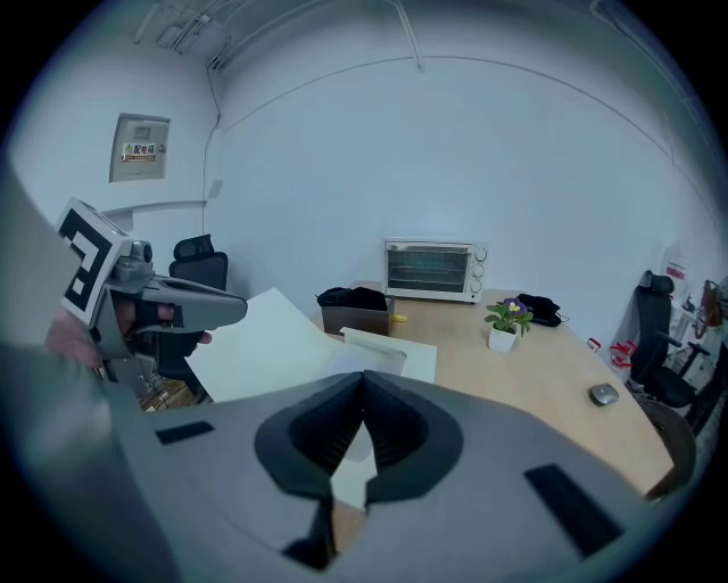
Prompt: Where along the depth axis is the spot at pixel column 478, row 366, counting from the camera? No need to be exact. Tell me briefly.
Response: That's 35cm.

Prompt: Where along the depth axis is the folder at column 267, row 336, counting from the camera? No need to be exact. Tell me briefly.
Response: About 40cm from the camera.

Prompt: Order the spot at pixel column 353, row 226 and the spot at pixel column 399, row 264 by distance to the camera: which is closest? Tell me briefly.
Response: Going with the spot at pixel column 399, row 264.

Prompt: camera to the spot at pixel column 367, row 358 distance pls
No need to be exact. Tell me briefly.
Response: 40cm or so.

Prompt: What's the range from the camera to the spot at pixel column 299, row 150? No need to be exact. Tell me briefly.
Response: 88cm.

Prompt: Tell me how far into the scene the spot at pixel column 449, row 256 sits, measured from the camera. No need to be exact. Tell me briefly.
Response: I'd say 62cm.

